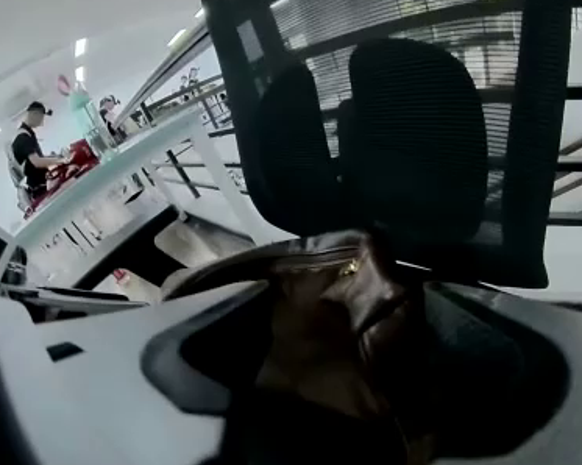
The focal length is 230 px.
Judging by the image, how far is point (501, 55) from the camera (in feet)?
0.324

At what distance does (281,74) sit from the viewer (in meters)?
0.263

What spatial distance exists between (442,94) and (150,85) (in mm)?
1514

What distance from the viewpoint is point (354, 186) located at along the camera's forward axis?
274 millimetres

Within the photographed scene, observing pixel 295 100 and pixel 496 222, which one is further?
pixel 295 100

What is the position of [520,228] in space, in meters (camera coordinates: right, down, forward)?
(0.209, 0.010, 0.159)

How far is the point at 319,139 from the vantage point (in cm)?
27.5

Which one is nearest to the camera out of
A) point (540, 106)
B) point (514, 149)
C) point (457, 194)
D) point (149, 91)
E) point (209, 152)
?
point (540, 106)

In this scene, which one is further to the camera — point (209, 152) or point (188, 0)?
point (188, 0)

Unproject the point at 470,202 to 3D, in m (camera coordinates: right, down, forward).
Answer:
(0.169, -0.021, 0.183)

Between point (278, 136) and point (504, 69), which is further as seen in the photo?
point (278, 136)

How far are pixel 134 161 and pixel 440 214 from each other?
0.794 m

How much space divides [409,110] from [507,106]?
3.49 inches

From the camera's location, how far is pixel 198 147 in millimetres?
800

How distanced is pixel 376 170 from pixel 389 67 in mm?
111

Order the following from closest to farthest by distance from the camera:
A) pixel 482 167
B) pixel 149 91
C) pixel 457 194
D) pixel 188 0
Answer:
1. pixel 482 167
2. pixel 457 194
3. pixel 149 91
4. pixel 188 0

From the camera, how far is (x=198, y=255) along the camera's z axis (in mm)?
1512

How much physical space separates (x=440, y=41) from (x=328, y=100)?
13.7 centimetres

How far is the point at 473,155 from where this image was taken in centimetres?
15.8

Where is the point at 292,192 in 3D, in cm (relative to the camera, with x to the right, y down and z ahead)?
(0.2, -6.1, 36.4)

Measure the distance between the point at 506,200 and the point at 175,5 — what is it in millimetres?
4455

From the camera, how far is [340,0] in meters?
0.161

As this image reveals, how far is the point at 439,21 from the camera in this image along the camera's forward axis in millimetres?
116
